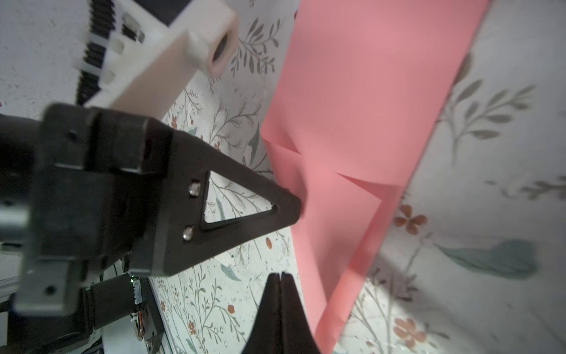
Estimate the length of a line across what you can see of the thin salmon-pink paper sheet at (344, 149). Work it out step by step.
Real size: about 10.0 cm
Opposite edges: (266, 115), (409, 178)
Size in pixels = sqrt((409 - 266)^2 + (178 - 115)^2) = 156 px
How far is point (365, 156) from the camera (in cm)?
10.4
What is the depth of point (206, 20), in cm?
10.0
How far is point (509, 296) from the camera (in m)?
0.073
